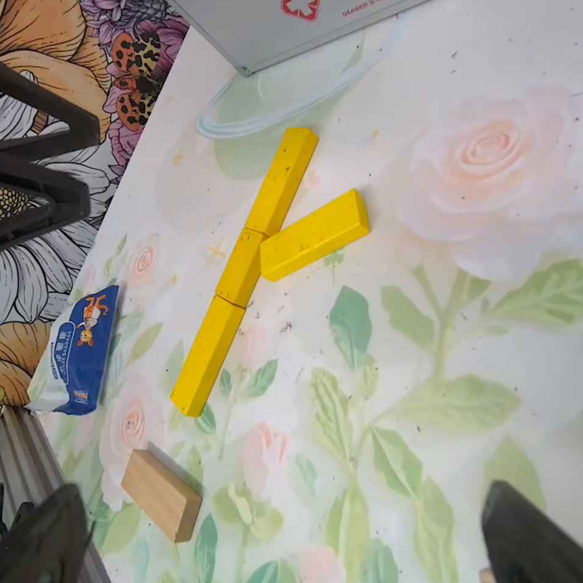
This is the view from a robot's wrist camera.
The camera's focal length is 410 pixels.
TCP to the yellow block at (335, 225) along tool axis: 20.9 centimeters
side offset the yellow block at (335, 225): 3.6 centimeters to the right
